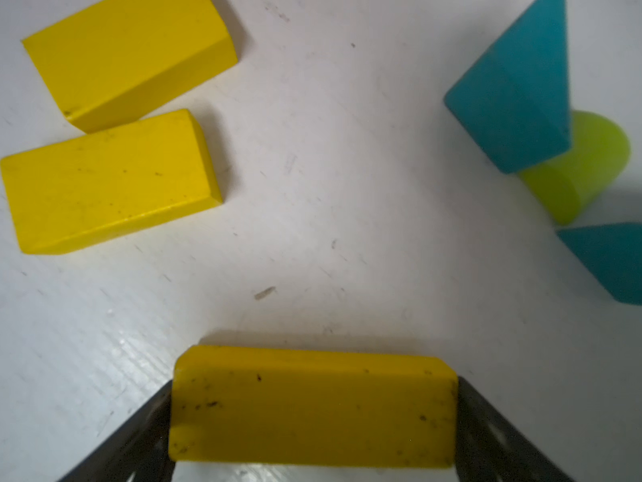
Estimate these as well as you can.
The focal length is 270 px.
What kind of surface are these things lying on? A scuffed, whitish flat surface
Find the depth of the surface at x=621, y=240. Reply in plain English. Looks like 9.8 centimeters.
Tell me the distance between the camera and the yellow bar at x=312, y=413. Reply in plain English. Estimated at 7.8 centimeters.
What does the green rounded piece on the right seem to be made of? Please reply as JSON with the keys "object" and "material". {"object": "green rounded piece", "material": "painted wood or plastic"}
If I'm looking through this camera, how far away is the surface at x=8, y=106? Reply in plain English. The depth is 9.6 centimeters.
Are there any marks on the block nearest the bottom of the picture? Yes, it has several small dark specks and smudges on its face.
